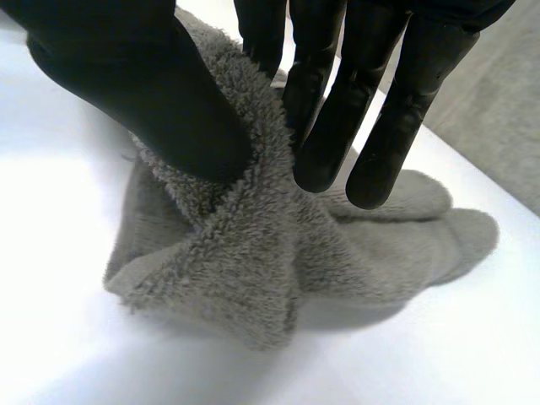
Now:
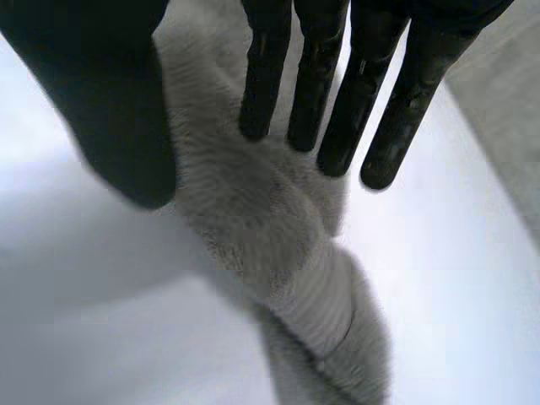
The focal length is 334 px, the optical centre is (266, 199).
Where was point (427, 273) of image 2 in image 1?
[498, 368]
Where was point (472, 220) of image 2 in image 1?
[526, 272]
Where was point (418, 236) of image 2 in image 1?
[467, 316]
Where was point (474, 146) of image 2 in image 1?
[491, 186]
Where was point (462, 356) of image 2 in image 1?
out of view
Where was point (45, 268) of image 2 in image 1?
out of view
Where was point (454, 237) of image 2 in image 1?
[513, 302]
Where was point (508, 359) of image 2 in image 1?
out of view
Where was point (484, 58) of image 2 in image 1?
[464, 100]
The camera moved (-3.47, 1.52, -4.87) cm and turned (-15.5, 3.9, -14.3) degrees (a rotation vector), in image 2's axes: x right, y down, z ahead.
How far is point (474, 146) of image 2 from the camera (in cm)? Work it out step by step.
In image 1: (491, 186)
Lens distortion: small
Without the rotation = (491, 186) rotated by (15.5, -3.9, 14.3) degrees = (472, 150)
Parallax in y = 150 − 146 = 4 px, too small to triangulate
Depth ≈ 60.8 cm
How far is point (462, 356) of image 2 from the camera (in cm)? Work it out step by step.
In image 1: out of view, so can't triangulate
Depth ≈ 29.7 cm
